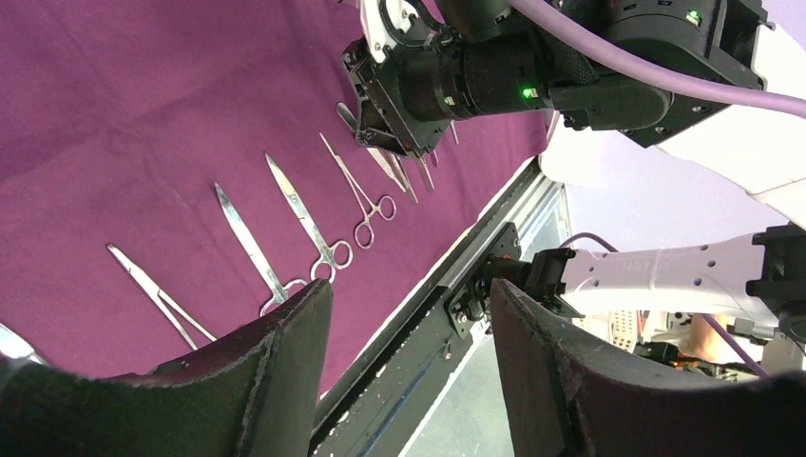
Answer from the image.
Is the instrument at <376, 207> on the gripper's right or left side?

Left.

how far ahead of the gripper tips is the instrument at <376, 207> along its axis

21.5 centimetres.

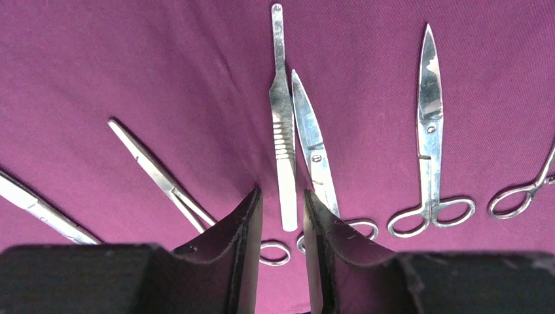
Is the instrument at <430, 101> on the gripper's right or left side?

Right.

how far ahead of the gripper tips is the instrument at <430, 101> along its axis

1.2 centimetres.

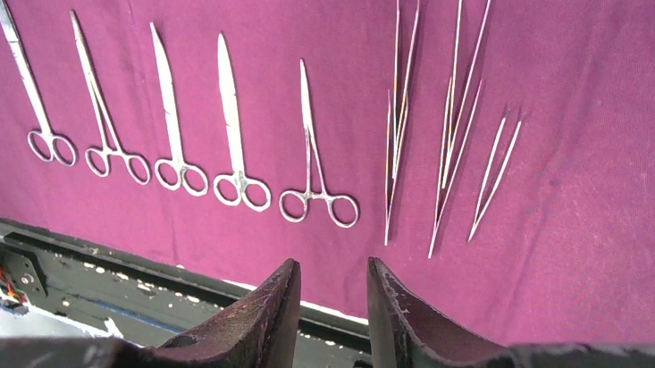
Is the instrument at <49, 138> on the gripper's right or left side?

Left.

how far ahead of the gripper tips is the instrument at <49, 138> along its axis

20.4 centimetres.

